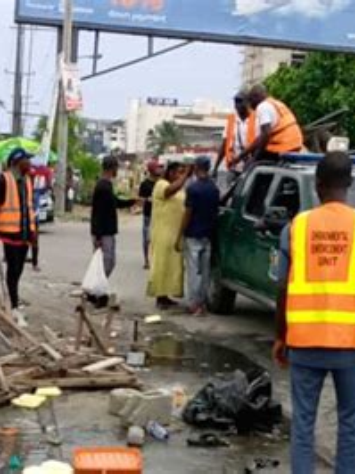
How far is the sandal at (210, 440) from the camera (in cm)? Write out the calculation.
Edges: (186, 440), (228, 440)
True size: about 27.5 cm
Size in the image = 228 - 186 = 42 px
Focal length: about 890 px
Depth = focal length * true size / size in the image = 890 * 27.5 / 42 = 582.7 cm
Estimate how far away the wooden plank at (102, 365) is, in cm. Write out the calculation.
Edges: (83, 371), (122, 358)
True size: about 33.3 cm
Size in the image = sqrt((122 - 83)^2 + (371 - 358)^2) = 41 px
Depth = focal length * true size / size in the image = 890 * 33.3 / 41 = 722.9 cm
